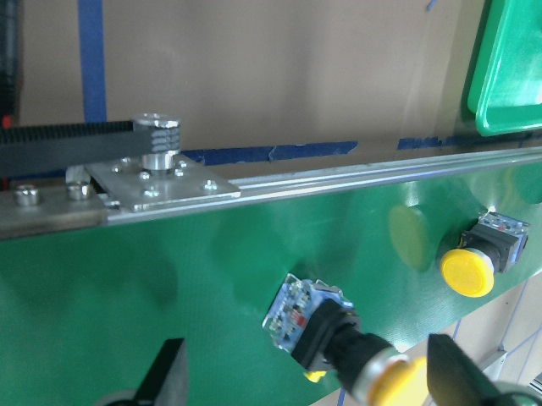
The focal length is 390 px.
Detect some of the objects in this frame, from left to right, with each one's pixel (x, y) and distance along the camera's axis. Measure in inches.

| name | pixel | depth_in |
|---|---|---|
| black timing belt | [24, 150] | 5.1 |
| yellow push button switch | [405, 384] | 6.9 |
| yellow push button switch | [468, 272] | 11.3 |
| green plastic tray | [505, 96] | 16.3 |

